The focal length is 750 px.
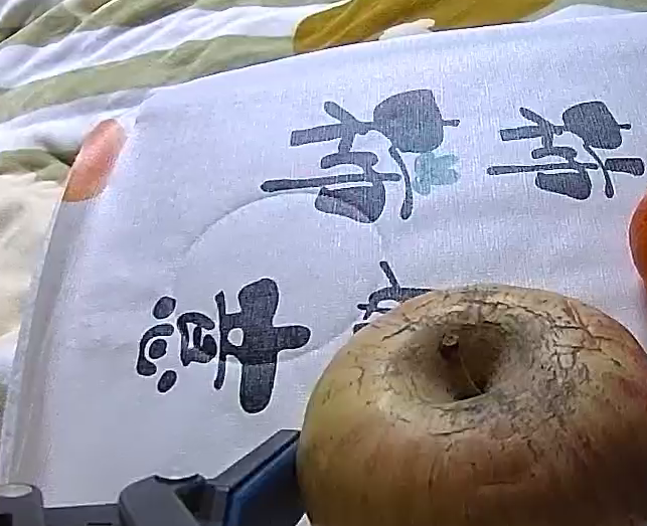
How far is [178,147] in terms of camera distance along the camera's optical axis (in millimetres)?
297

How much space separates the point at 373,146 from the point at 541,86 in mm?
70

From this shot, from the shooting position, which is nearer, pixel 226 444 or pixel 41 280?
pixel 226 444

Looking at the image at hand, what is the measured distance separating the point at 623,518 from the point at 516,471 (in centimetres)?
2.1

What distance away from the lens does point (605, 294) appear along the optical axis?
0.205 metres

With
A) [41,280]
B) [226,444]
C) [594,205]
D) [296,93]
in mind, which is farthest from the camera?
[296,93]

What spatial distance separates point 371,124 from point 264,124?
0.146 ft

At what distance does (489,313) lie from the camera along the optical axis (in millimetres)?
133

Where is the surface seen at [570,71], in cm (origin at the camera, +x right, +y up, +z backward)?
(9.5, 7.6, -27.9)

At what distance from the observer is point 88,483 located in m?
0.201

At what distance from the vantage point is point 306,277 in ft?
0.773

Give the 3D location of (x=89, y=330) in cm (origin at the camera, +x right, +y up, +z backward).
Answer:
(-7.8, -2.1, -23.8)

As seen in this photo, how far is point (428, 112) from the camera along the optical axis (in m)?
0.278

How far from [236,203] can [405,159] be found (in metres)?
0.062

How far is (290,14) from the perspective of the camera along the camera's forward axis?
2.478 ft

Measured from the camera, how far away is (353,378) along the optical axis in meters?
0.130

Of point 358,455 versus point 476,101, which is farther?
point 476,101

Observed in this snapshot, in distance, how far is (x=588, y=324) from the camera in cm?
12.7

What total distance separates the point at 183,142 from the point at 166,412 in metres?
0.126

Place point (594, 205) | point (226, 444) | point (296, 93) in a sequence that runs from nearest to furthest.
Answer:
point (226, 444)
point (594, 205)
point (296, 93)

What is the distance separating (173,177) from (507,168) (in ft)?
0.413

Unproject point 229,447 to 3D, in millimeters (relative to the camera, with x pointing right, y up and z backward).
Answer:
(-27, -50, -200)

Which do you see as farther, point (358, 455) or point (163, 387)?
point (163, 387)
